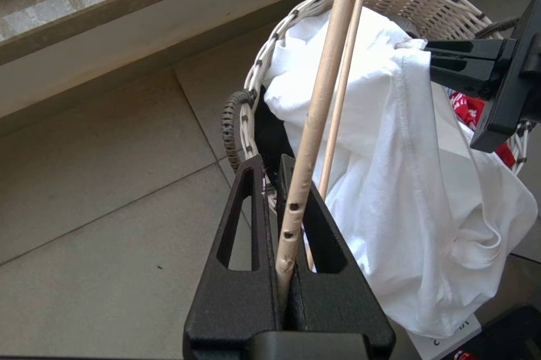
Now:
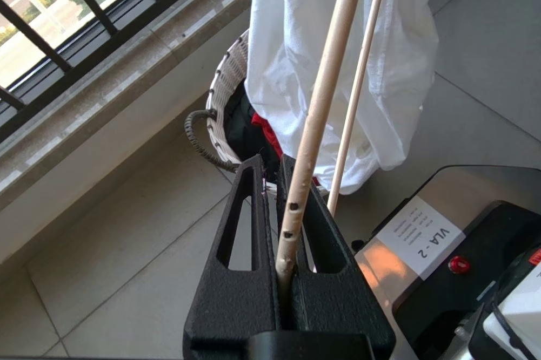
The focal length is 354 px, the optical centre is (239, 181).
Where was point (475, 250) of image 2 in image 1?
[485, 348]
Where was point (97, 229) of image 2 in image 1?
[23, 162]
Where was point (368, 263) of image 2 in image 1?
hidden
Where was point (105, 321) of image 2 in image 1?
[14, 282]
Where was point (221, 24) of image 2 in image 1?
out of view
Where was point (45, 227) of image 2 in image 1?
out of view
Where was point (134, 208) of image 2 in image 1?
[81, 149]
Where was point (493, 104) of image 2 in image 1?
hidden
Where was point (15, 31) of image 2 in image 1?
out of view
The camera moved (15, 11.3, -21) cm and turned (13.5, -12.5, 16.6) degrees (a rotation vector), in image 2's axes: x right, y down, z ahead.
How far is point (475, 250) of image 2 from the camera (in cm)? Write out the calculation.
In image 1: (485, 348)
Lens distortion: small
Without the rotation = (485, 348) rotated by (-13.5, 12.5, -16.6) degrees = (750, 394)
Shift in x = 750 - 475 = 275 px
Pixels from centre = 750 - 239 = 511 px
Depth = (focal length * move right - pixels from centre * move ahead) / shift = (354 * 15 - 511 * (-21)) / 275 = (5310 - (-10731)) / 275 = 16041 / 275 = 58.3 cm
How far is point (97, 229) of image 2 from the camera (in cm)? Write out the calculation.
In image 1: (23, 162)
Lens distortion: small
Without the rotation = (23, 162) rotated by (-13.5, 12.5, -16.6) degrees = (127, 291)
Shift in y = 291 - 229 = 62 px
Pixels from centre = 291 - 181 = 110 px
Depth = (focal length * move down - pixels from centre * move ahead) / shift = (354 * 11.3 - 110 * (-21)) / 62 = (4000.2 - (-2310)) / 62 = 6310.2 / 62 = 101.8 cm
